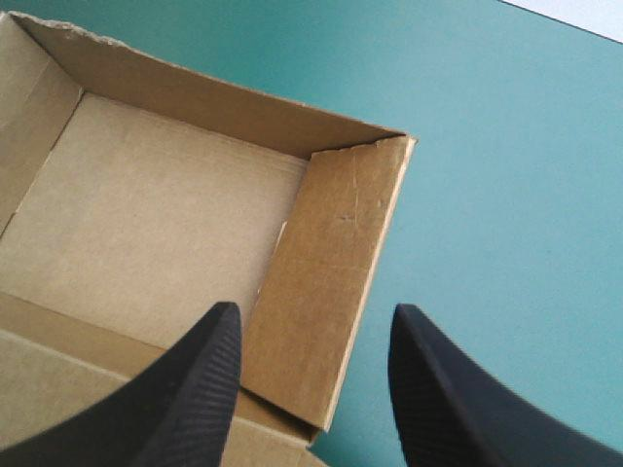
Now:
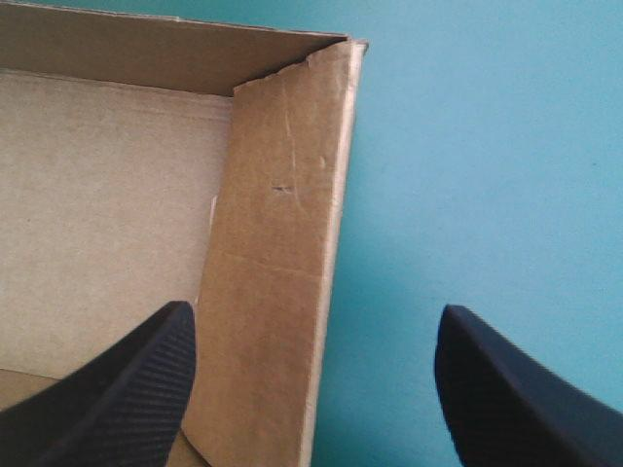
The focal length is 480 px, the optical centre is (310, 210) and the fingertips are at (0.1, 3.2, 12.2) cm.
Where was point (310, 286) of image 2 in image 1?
[361, 275]
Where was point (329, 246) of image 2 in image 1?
[376, 252]
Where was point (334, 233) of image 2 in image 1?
[380, 245]
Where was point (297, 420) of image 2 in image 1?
[339, 354]
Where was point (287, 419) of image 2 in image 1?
[331, 355]
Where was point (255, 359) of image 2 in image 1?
[309, 322]
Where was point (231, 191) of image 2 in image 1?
[300, 218]
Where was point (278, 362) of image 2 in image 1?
[329, 322]
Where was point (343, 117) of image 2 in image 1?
[397, 178]
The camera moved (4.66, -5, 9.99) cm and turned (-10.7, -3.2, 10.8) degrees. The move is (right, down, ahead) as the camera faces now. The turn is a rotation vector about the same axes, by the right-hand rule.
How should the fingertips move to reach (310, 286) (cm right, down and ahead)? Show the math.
In image 1: (361, 275)
Lens distortion: small
Without the rotation = (361, 275) rotated by (10.7, 3.2, -10.8) degrees = (391, 172)
Parallax in y = 172 − 286 = -114 px
Pixels from centre = 172 − 210 = -38 px
Depth = (focal length × move down − pixels from centre × move ahead) ÷ parallax = (480 × (-5) − (-38) × 9.99) ÷ (-114) = (-2400 − (-379.62)) ÷ (-114) = -2020.38 ÷ (-114) = 17.7 cm
Right of the camera = (x − centre x) × depth ÷ focal length = (310 − 310) × 17.7 ÷ 480 = 0.0 cm
Down from the camera = (y − centre y) × depth ÷ focal length = (286 − 210) × 17.7 ÷ 480 = 2.8 cm
From the fingertips = (right, down, depth) − fingertips = (0.0, 2.8, 17.7) − (0.1, 3.2, 12.2) = (-0.1, -0.4, 5.5) cm
Between the fingers? no
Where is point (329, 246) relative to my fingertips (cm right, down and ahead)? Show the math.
In image 1: (376, 252)
Lens distortion: small
Without the rotation = (376, 252) rotated by (10.7, 3.2, -10.8) degrees = (402, 147)
Parallax in y = 147 − 246 = -99 px
Pixels from centre = 147 − 210 = -63 px
Depth = (focal length × move down − pixels from centre × move ahead) ÷ parallax = (480 × (-5) − (-63) × 9.99) ÷ (-99) = (-2400 − (-629.37)) ÷ (-99) = -1770.63 ÷ (-99) = 17.9 cm
Right of the camera = (x − centre x) × depth ÷ focal length = (329 − 310) × 17.9 ÷ 480 = 0.7 cm
Down from the camera = (y − centre y) × depth ÷ focal length = (246 − 210) × 17.9 ÷ 480 = 1.3 cm
From the fingertips = (right, down, depth) − fingertips = (0.7, 1.3, 17.9) − (0.1, 3.2, 12.2) = (0.6, -1.9, 5.7) cm
Between the fingers? no
